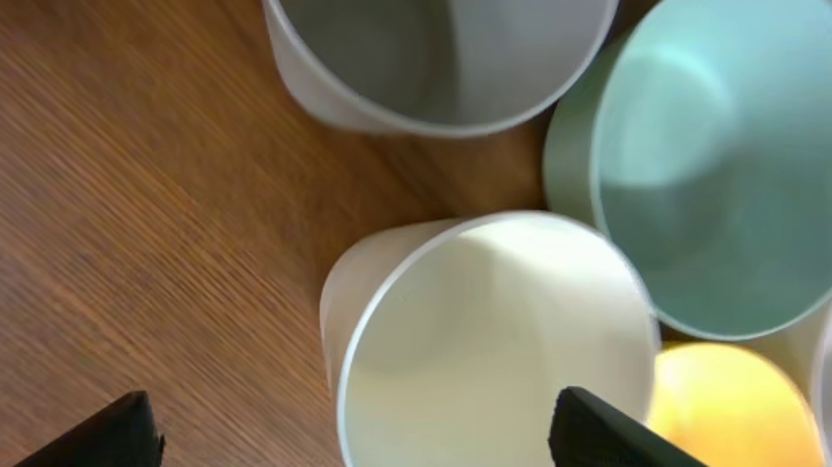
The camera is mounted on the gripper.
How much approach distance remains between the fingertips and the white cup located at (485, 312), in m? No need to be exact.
0.09
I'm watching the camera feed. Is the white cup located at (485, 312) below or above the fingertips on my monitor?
Above
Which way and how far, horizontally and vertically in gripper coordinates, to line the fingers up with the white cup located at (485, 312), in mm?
right 46, down 37
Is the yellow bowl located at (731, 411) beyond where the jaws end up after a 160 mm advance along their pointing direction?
No
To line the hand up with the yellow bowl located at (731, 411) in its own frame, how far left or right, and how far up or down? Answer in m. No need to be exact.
right 0.15, down 0.08
